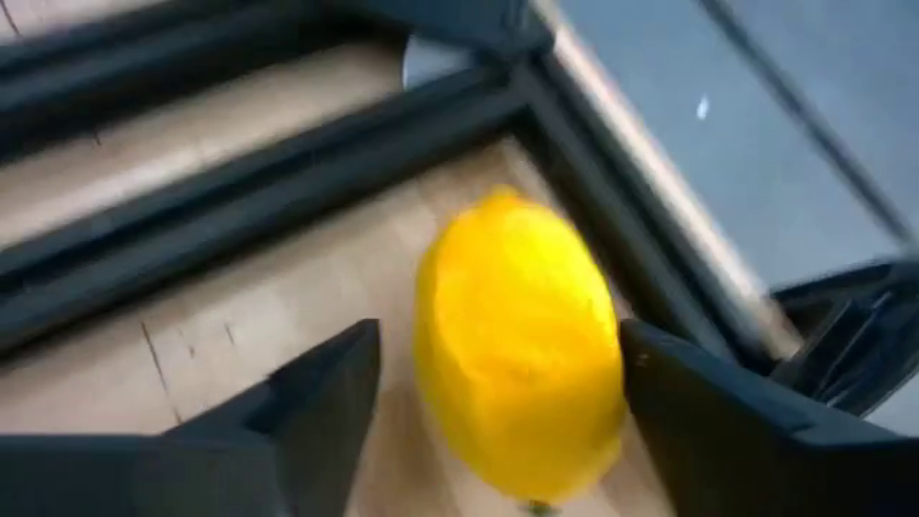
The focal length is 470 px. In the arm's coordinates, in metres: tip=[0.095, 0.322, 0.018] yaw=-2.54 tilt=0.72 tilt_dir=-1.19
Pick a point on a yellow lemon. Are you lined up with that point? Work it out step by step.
Yellow lemon: pixel (520, 345)
Going straight down, the gripper lands at: (505, 343)
Error right in the picture ≈ -0.004 m
Error up in the picture ≈ -0.004 m
Picture right, in the arm's axes = (cos(yaw), sin(yaw)) = (cos(-2.54), sin(-2.54)) = (-0.824, -0.566)
Picture up, in the arm's axes = (-sin(yaw), cos(yaw)) = (0.566, -0.824)
Move = error right × picture right + error up × picture up = -0.004 × (-0.824, -0.566) + (-0.004) × (0.566, -0.824) = (0.001, 0.006) m
New position = tip + move = (0.095, 0.322) + (0.001, 0.006) = (0.096, 0.328) m
Length of the move = √(0.001² + 0.006²) = 0.006 m
Lined up (within 0.02 m)? 0.006 < 0.02, so yes
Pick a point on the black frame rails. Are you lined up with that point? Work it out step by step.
Black frame rails: pixel (330, 158)
Going straight down, the gripper lands at: (505, 343)
Error right in the picture ≈ -0.045 m
Error up in the picture ≈ 0.051 m
Picture right, in the arm's axes = (cos(yaw), sin(yaw)) = (cos(-2.54), sin(-2.54)) = (-0.824, -0.566)
Picture up, in the arm's axes = (-sin(yaw), cos(yaw)) = (0.566, -0.824)
Move = error right × picture right + error up × picture up = -0.045 × (-0.824, -0.566) + 0.051 × (0.566, -0.824) = (0.066, -0.017) m
New position = tip + move = (0.095, 0.322) + (0.066, -0.017) = (0.161, 0.305) m
Length of the move = √(0.066² + (-0.017)²) = 0.068 m
Lined up (within 0.02 m)? 0.068 ≥ 0.02, so no
